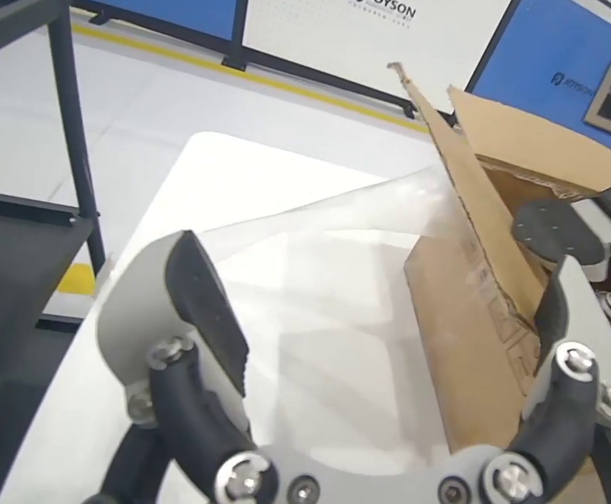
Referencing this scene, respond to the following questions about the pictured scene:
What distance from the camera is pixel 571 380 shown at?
6.8 centimetres

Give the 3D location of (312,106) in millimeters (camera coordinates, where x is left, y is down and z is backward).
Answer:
(-40, -879, -2158)

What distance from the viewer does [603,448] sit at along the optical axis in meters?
0.067

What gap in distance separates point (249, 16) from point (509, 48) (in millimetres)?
1617

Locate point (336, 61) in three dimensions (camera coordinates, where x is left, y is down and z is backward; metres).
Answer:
(-0.185, -1.193, -2.204)

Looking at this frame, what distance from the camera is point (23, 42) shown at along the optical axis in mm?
1813

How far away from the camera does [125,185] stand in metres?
1.353

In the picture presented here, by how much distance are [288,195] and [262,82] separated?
6.522 ft

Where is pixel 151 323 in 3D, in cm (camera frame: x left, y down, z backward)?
(3.4, 1.6, -8.8)

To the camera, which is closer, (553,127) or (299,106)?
(553,127)

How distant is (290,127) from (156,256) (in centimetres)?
194.8

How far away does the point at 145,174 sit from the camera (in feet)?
4.660

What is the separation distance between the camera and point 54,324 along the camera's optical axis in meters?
0.916

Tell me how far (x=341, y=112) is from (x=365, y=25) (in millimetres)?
519

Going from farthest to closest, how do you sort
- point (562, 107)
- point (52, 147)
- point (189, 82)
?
point (562, 107) > point (189, 82) > point (52, 147)

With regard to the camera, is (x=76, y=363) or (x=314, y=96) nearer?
(x=76, y=363)

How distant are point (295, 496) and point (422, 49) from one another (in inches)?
100.03

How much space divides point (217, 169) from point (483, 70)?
2.407 m

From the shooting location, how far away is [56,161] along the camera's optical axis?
134.1cm

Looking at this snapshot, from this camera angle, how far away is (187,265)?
0.103 m

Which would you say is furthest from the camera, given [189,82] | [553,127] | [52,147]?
[189,82]

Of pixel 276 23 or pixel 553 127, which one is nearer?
pixel 553 127

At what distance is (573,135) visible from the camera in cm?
40.2
